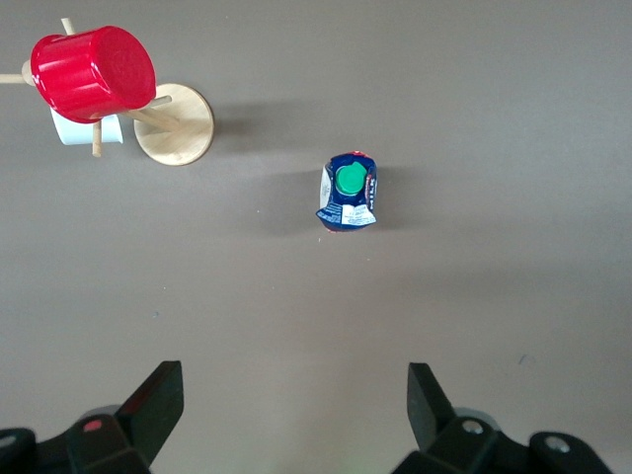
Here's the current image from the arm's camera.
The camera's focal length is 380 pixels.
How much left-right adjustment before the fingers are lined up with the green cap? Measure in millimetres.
right: 43

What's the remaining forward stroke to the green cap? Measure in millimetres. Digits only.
260

